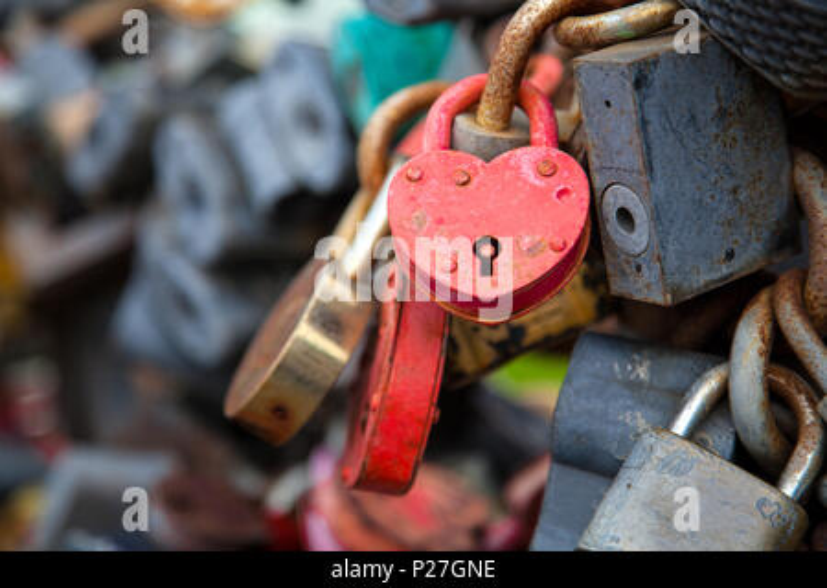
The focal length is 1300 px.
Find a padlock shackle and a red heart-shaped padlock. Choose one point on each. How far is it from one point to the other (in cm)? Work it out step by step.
Padlock shackle: pixel (471, 98), depth ≈ 33.2 cm
Red heart-shaped padlock: pixel (489, 215), depth ≈ 30.4 cm
Gap in the image plane ≈ 3.2 cm
Depth gap = 33.2 − 30.4 = 2.8 cm
Distance = √(gap in the image plane² + depth gap²) = √(3.2² + 2.8²) = 4.3 cm
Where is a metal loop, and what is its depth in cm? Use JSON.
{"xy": [756, 384], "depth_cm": 30.0}
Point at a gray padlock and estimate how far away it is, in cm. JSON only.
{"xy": [684, 168], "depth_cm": 31.1}
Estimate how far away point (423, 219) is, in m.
0.304
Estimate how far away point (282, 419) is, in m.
0.367
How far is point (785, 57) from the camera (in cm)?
29.8
